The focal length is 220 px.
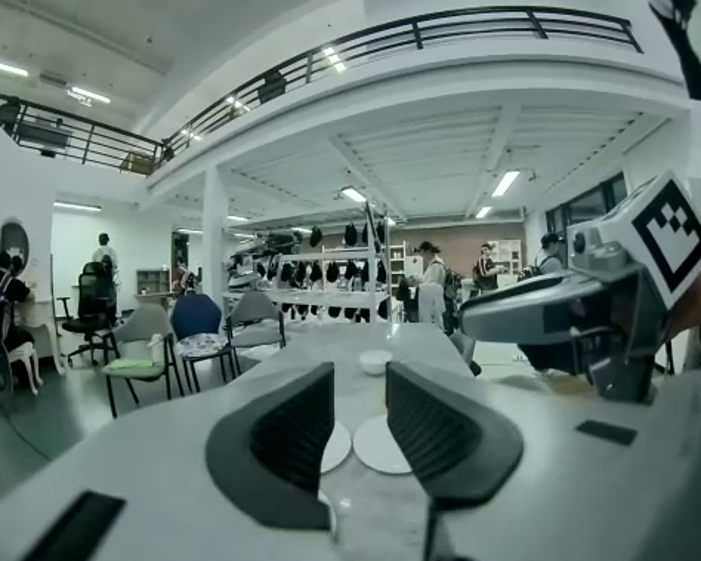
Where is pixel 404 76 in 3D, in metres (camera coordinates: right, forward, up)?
(0.431, 1.320, 1.634)

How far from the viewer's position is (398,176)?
3.34 m

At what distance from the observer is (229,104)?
97.71 inches

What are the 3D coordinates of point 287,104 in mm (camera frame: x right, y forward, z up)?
(-619, 1688, 1657)

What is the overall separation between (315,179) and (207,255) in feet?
6.94

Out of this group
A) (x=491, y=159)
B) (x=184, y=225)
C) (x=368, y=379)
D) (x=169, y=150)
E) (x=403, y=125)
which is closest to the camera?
(x=368, y=379)

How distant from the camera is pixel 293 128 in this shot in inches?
70.39

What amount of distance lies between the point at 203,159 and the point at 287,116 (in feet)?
4.73

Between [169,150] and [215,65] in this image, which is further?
[169,150]

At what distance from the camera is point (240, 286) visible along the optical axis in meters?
2.42

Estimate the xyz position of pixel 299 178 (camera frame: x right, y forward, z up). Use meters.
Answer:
(-0.865, 3.408, 1.687)

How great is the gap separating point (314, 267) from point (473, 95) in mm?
2288

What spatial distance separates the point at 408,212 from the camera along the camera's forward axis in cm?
472.7

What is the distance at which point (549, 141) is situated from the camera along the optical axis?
6.128 ft

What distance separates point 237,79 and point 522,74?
183.59 inches

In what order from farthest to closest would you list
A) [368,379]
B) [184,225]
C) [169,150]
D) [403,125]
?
[184,225] → [169,150] → [403,125] → [368,379]

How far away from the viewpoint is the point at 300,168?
3.04 meters

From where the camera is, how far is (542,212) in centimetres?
390.1

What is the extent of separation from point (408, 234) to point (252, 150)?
13.438ft

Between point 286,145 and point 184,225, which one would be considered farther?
point 184,225

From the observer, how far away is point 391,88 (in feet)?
4.54

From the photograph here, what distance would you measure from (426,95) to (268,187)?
121.31 inches

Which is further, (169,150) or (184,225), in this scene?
(184,225)
